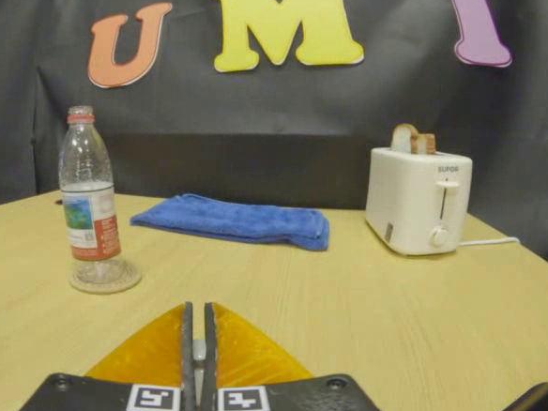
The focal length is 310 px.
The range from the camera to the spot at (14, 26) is 581mm.
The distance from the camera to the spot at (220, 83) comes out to 662mm.
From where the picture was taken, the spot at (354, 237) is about 523mm away.
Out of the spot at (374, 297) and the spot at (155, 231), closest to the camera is the spot at (374, 297).
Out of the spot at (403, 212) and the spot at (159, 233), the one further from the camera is the spot at (159, 233).
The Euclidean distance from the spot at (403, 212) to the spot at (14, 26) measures 1329mm.
